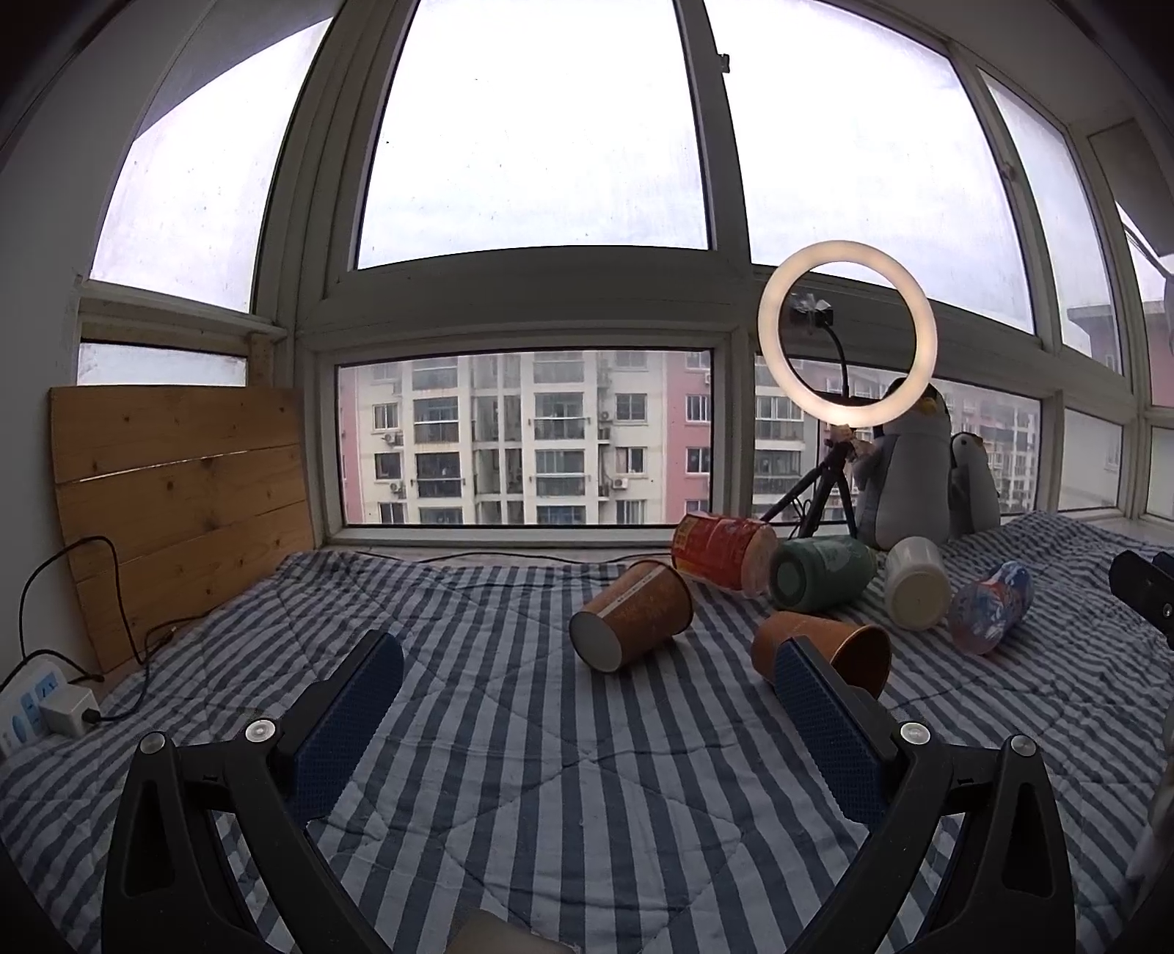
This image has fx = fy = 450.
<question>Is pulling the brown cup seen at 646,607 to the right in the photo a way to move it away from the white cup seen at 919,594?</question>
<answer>no</answer>
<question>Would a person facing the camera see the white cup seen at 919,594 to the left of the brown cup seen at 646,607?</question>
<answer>yes</answer>
